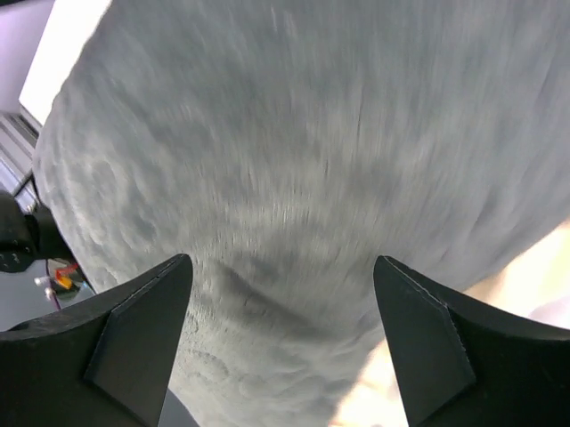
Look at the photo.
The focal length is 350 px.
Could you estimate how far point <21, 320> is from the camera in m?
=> 0.522 m
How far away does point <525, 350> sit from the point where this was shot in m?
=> 0.054 m
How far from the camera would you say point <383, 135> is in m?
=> 0.154 m
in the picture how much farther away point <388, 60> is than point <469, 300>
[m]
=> 0.057 m
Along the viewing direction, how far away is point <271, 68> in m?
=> 0.151 m
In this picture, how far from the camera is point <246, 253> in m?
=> 0.173 m
